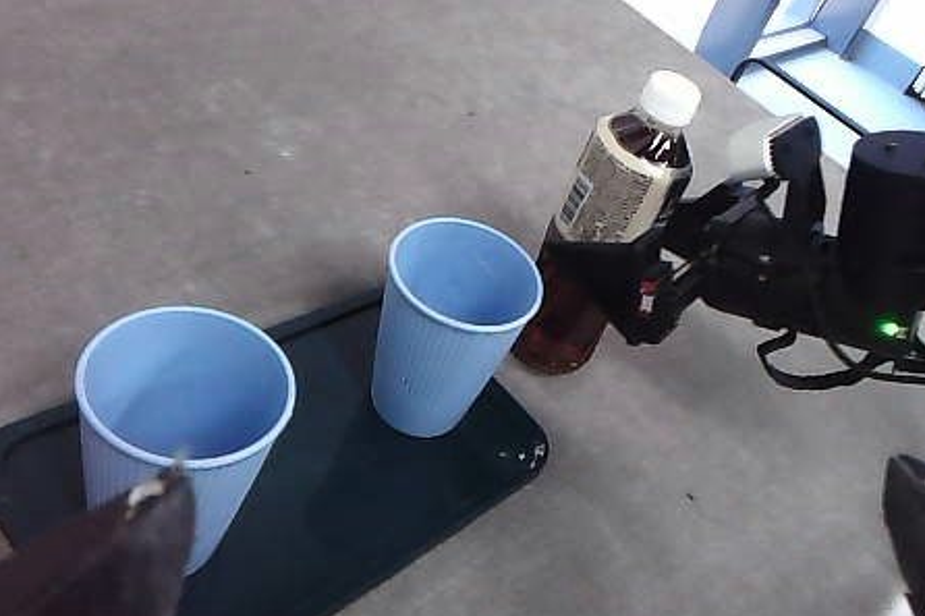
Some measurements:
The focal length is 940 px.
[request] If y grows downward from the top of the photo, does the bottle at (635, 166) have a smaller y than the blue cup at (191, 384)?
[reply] yes
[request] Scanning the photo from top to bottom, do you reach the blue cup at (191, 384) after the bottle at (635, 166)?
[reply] yes
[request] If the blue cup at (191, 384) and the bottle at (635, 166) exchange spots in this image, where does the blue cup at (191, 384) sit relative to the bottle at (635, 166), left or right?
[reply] right
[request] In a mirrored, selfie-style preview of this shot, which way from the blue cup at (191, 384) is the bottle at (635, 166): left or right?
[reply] left
